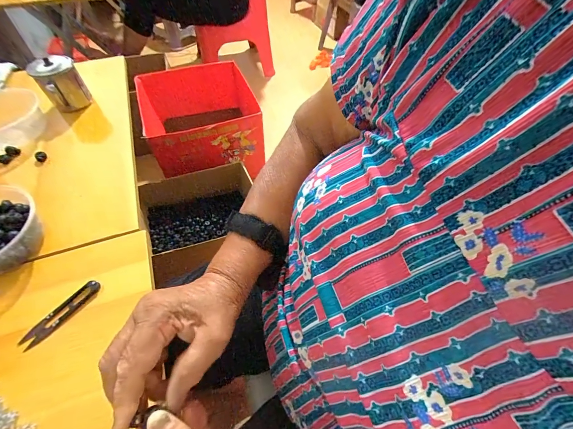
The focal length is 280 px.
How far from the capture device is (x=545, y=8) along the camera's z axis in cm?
11.2

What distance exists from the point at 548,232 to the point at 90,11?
2.562 m

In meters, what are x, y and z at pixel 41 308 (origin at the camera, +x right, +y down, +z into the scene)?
(-0.329, 0.127, 0.373)

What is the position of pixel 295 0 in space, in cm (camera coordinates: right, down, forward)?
(7.2, -167.3, 217.0)

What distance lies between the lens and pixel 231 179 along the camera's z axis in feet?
3.039

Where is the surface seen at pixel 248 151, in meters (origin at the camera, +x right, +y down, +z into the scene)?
(-0.133, -0.221, 0.969)

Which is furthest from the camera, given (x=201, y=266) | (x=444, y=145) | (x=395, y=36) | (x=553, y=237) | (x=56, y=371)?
(x=201, y=266)

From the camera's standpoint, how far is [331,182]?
8.60 inches

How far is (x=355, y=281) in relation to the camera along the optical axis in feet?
0.614

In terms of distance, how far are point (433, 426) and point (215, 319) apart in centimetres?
16.5

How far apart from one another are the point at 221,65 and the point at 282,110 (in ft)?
2.498

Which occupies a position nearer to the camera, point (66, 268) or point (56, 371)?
point (56, 371)

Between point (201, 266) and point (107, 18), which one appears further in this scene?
point (107, 18)

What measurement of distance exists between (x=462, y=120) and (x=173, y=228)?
2.827ft

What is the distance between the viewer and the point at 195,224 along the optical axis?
880 millimetres

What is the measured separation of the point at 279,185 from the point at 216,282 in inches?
4.70

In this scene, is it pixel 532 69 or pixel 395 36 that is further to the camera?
pixel 395 36

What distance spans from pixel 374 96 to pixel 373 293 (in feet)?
0.464

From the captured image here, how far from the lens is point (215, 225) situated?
891 mm

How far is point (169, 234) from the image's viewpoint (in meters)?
0.859

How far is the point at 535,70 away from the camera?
0.114 meters

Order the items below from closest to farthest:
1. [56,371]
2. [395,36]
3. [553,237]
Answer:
1. [553,237]
2. [395,36]
3. [56,371]

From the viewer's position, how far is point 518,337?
0.122 m
